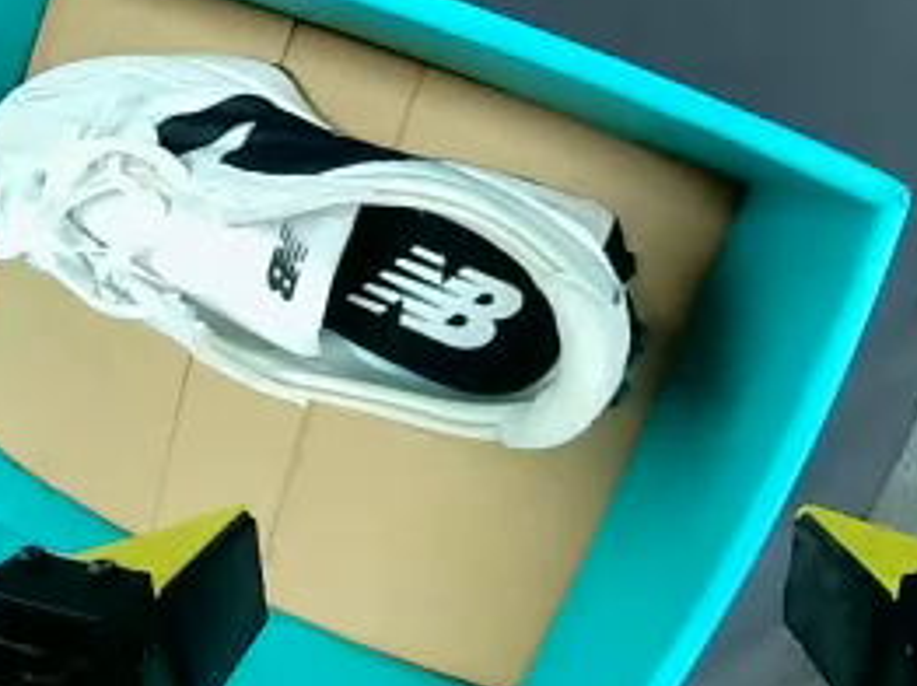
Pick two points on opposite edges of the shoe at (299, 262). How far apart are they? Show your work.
Physical size ≈ 8.7 cm
Edge pixels: (248, 382), (353, 137)
Apparent size = √((353 - 248)² + (382 - 137)²) = 267 px
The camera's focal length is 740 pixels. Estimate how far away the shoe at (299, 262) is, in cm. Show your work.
Depth = focal length · physical size / apparent size = 740 · 8.7 / 267 = 24.1 cm
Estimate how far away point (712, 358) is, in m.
0.269
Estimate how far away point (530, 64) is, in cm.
18.0
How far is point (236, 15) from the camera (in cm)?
30.4
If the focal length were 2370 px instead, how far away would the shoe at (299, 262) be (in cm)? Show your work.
Depth = focal length · physical size / apparent size = 2370 · 8.7 / 267 = 77.2 cm
